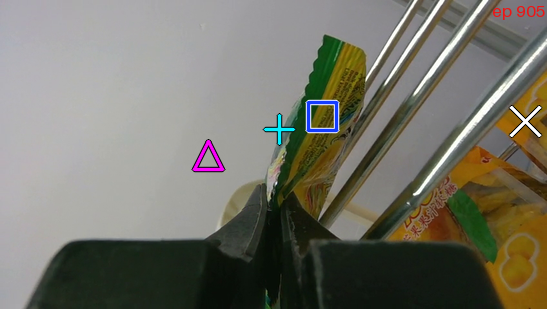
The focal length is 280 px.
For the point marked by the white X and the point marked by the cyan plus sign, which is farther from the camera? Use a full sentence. As for the point marked by the white X and the point marked by the cyan plus sign, the farther away is the point marked by the cyan plus sign.
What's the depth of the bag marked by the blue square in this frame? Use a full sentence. The bag marked by the blue square lies at roughly 4.4 inches from the camera.
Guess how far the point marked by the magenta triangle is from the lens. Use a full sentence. The distance between the camera and the point marked by the magenta triangle comes out to 17.1 inches.
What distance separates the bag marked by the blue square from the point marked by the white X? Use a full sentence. The bag marked by the blue square and the point marked by the white X are 7.2 inches apart.
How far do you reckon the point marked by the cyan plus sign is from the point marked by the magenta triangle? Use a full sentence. The vector from the point marked by the cyan plus sign to the point marked by the magenta triangle has a length of 4.7 inches.
